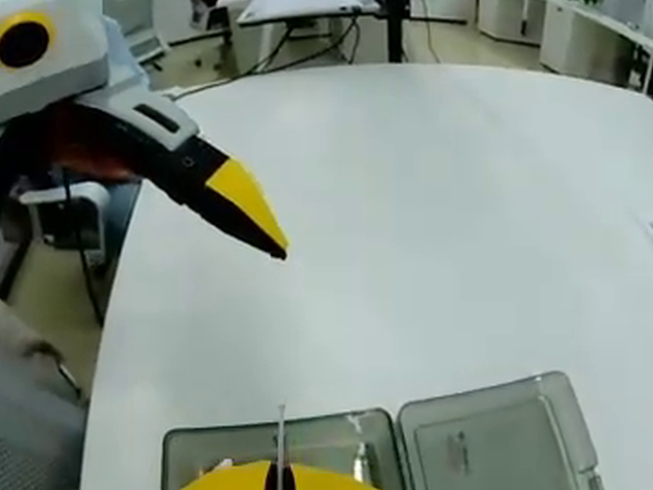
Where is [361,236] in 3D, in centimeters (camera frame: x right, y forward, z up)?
(3.0, 32.9, 0.7)

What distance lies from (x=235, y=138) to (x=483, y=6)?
4.736m

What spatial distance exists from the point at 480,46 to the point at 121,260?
4.232 metres

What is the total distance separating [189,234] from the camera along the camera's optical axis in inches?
13.42

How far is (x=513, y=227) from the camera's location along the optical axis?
0.338 metres

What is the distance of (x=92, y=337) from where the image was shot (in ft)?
3.675

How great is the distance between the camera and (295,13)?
0.631 m

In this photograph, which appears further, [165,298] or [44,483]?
[165,298]

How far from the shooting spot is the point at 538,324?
0.260 metres

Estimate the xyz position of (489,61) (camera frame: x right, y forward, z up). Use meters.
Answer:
(1.535, 3.091, 1.727)

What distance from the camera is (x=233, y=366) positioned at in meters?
0.243

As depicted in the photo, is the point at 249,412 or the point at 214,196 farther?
the point at 249,412

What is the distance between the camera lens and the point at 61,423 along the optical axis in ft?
0.642

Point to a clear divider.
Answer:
[278, 437]

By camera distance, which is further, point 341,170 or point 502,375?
point 341,170

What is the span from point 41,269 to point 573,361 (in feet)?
6.105

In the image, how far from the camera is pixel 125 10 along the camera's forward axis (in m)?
1.990

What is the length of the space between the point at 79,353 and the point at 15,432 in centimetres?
115.0
